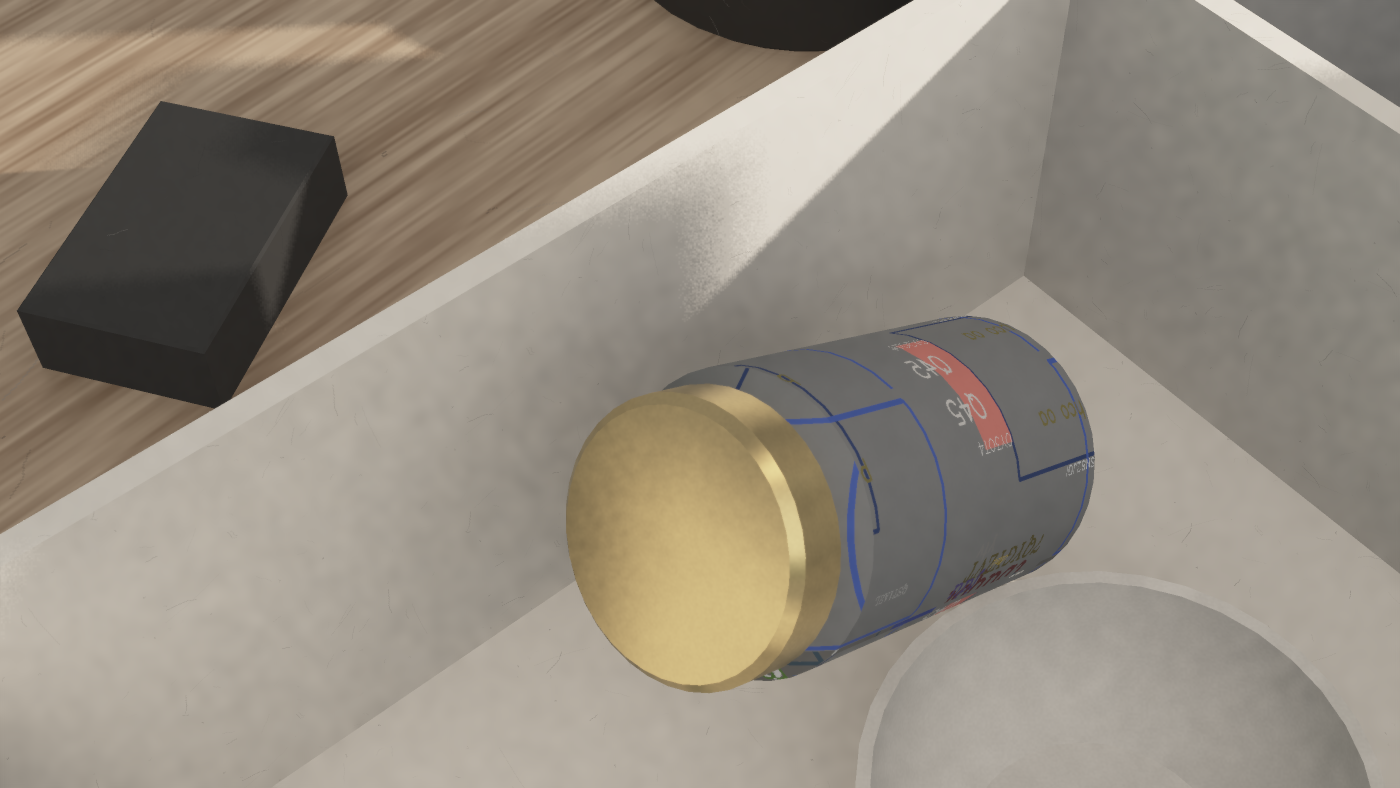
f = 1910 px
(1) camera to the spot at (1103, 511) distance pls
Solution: ~47.3cm
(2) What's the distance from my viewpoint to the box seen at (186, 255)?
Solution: ~50.2cm
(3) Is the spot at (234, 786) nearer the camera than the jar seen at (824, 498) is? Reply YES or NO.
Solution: NO
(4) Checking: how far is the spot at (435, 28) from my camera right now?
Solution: ~59.4cm
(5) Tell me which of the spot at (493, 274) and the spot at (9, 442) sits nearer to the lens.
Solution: The spot at (493, 274)
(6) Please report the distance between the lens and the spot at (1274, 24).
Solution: ~46.8cm
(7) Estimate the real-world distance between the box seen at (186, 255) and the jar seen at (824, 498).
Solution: ~23.3cm
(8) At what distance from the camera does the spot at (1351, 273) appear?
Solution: ~41.9cm
